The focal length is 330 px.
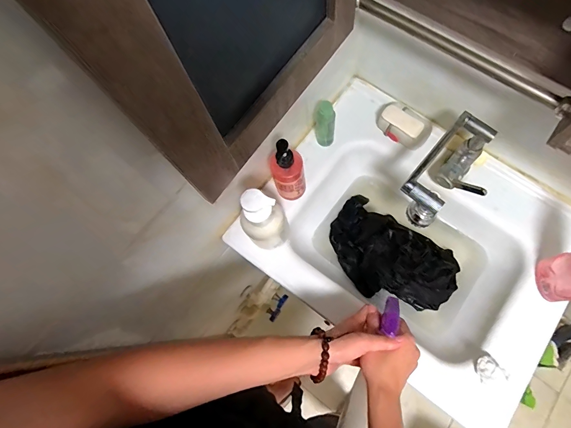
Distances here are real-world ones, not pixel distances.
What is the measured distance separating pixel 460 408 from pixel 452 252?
311mm

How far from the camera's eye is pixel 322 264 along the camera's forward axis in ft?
2.34

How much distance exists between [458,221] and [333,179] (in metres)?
0.30

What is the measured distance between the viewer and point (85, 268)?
45.7 cm

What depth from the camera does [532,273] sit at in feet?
1.98

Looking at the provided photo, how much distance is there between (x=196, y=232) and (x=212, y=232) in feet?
0.17

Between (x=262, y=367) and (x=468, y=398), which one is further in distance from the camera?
(x=468, y=398)

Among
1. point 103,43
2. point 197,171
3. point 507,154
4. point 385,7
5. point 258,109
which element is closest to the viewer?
point 103,43

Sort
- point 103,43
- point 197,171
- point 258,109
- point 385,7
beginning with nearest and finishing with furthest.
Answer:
1. point 103,43
2. point 197,171
3. point 258,109
4. point 385,7

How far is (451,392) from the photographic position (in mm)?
573

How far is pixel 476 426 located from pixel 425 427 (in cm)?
94.0

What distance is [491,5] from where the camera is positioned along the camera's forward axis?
445 mm

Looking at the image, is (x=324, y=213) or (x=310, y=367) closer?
(x=310, y=367)

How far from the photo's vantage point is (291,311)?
50.69 inches

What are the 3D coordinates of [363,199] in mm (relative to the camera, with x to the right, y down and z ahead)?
(189, -36, 786)

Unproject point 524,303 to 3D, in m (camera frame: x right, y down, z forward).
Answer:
(0.451, 0.169, 0.589)

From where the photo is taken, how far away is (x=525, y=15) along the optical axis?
0.42 metres

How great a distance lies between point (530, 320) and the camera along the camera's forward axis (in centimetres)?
58.0

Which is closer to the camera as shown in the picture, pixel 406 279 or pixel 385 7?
pixel 385 7

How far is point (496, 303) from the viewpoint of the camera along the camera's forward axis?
0.63 meters

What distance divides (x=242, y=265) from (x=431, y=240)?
0.54m

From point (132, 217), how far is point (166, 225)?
6.6 cm

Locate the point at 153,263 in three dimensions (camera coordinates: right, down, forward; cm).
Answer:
(-21.3, 8.1, 56.8)
